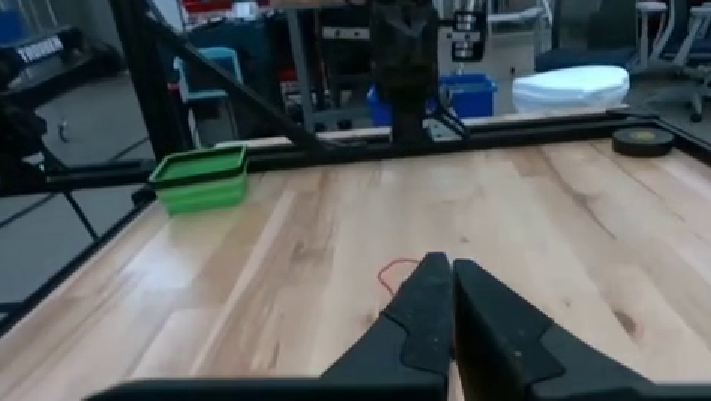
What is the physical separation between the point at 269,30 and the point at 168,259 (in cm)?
224.8

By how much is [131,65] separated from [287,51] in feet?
7.328

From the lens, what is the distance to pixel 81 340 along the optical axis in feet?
1.360

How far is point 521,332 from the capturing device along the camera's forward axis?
69mm

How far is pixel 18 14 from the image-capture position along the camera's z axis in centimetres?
386.5

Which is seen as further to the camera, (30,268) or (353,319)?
(30,268)

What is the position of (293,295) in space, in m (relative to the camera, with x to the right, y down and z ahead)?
(-0.053, 0.082, 0.430)

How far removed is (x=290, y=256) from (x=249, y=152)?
35.0 centimetres

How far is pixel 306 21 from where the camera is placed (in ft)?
8.738

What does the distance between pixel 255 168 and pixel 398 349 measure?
2.307ft

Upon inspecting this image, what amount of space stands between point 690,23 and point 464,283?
3.822 meters

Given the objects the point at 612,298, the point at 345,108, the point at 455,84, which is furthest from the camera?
the point at 345,108

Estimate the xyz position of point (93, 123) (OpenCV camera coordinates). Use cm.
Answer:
(-226.7, -67.0, 446.1)

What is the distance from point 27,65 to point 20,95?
2.15 inches

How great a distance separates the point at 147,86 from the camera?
0.700 metres

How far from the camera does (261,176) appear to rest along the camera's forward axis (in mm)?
720

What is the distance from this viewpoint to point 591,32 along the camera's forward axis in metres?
2.757

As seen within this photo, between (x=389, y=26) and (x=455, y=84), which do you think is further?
(x=455, y=84)

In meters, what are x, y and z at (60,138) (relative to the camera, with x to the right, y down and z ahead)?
(-2.375, -0.501, 4.173)

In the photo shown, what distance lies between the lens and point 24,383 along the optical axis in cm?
37.4

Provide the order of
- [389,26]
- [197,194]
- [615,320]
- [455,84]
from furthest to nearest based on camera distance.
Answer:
[455,84]
[197,194]
[389,26]
[615,320]

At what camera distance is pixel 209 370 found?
1.172 feet

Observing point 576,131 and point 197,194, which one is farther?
point 576,131
